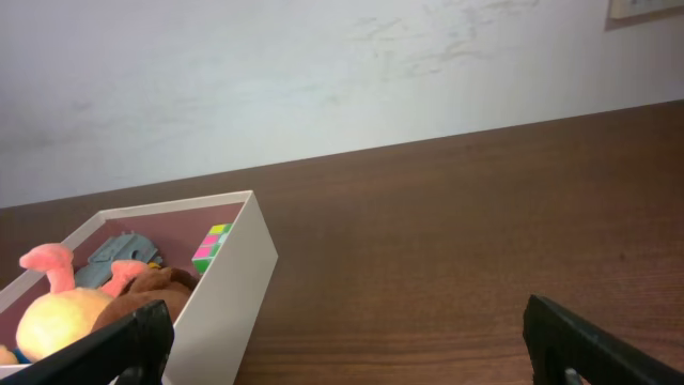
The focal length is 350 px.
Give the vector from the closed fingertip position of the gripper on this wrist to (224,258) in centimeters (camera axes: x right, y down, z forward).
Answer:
(-9.3, 2.0, 18.9)

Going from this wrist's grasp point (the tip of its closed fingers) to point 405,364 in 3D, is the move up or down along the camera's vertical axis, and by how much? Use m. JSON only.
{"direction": "down", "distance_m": 0.096}

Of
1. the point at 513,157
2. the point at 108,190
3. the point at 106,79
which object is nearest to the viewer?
the point at 513,157

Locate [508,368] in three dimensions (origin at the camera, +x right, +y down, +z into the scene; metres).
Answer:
(0.120, 0.125, 0.243)

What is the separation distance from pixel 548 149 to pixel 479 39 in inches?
7.62

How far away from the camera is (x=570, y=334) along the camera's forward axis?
7.2 centimetres

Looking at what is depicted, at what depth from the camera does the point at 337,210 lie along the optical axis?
0.467m

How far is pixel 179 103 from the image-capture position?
60.5 centimetres

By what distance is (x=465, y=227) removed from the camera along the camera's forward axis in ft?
1.258

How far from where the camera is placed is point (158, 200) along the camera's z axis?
2.015 feet

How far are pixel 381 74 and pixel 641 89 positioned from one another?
40.8 cm

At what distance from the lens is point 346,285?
345 millimetres

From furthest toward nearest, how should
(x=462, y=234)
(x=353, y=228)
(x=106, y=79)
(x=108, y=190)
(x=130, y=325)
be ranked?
1. (x=108, y=190)
2. (x=106, y=79)
3. (x=353, y=228)
4. (x=462, y=234)
5. (x=130, y=325)

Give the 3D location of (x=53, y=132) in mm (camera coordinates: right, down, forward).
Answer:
(-539, -112, 649)

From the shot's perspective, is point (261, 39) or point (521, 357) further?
point (261, 39)

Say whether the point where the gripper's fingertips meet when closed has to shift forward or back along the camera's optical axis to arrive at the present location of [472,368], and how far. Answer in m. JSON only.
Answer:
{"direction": "forward", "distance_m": 0.154}

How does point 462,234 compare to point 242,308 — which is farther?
point 462,234

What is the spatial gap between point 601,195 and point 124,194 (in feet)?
2.518

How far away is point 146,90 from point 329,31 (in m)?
0.334

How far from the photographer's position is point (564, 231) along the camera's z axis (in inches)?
13.70

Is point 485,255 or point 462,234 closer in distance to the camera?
point 485,255

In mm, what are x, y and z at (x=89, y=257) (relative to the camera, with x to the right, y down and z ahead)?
(-263, 70, 362)

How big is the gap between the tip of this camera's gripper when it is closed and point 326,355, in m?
0.212

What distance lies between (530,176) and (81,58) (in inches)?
28.43

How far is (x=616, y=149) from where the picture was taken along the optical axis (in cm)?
46.1

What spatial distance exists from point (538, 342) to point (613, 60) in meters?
0.619

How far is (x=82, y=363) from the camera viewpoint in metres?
0.067
